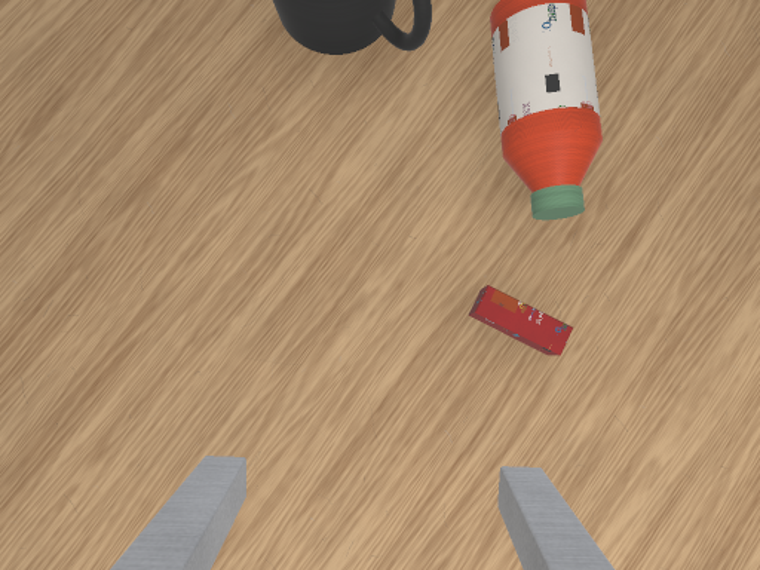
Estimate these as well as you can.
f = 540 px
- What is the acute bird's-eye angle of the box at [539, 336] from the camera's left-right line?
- about 27°
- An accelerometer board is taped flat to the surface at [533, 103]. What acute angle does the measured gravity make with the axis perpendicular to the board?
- about 34°
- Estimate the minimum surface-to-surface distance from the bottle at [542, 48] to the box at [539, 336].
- about 49 mm
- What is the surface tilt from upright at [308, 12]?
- about 2°
